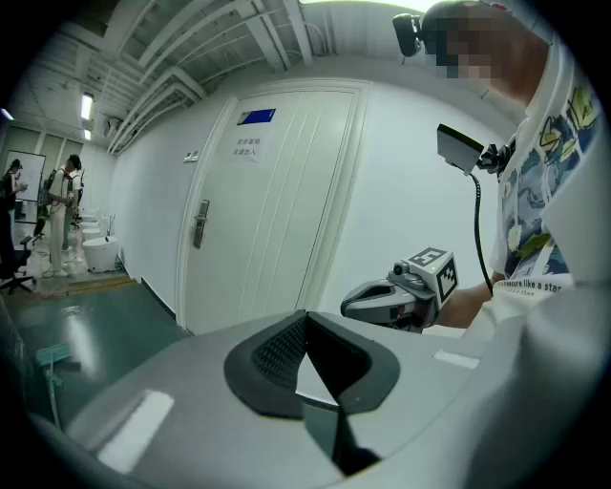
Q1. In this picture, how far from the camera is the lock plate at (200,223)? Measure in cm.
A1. ~81.7 cm

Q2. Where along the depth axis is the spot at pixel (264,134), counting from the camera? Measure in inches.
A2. ~28.5 in

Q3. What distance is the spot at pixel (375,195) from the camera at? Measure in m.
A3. ~0.594 m

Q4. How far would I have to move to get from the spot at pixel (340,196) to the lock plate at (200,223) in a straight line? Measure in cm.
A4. ~87.2 cm

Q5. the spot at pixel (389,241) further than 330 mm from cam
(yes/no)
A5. yes

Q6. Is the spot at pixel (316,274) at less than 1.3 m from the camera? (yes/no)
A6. yes

